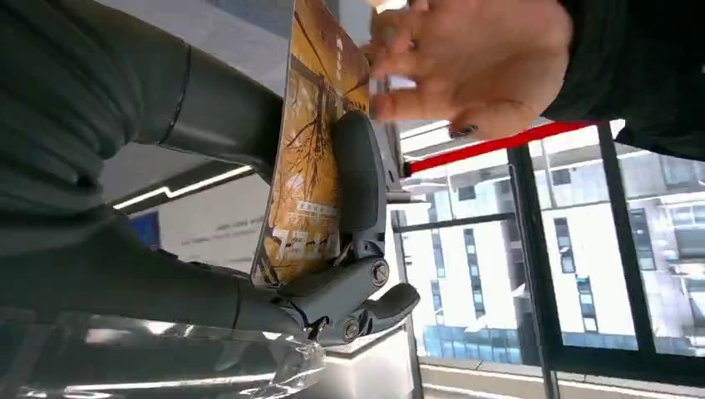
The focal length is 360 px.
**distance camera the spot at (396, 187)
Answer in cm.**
That's 133.1cm.

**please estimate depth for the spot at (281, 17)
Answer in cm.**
The camera is 174.5cm from the spot at (281, 17).

